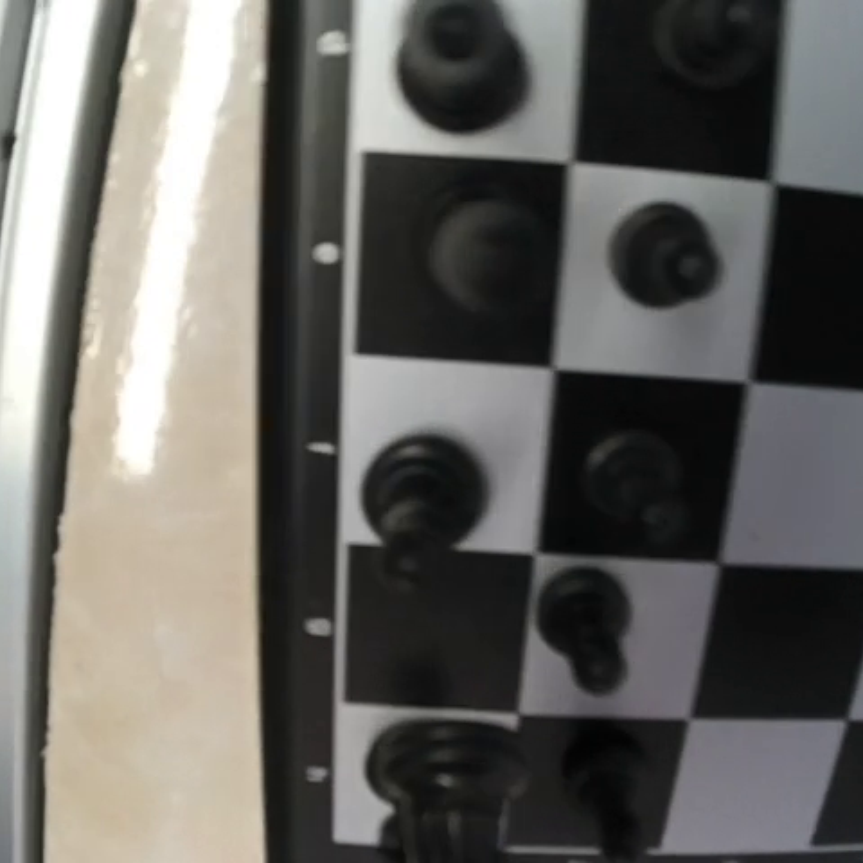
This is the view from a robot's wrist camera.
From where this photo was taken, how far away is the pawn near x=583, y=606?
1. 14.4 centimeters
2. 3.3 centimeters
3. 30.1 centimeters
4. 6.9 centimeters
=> 1
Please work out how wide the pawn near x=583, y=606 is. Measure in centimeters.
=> 1.4 centimeters.
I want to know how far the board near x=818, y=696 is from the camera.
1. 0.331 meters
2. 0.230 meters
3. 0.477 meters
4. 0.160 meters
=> 4
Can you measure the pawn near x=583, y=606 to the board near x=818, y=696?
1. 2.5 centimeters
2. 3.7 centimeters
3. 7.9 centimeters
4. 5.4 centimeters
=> 4
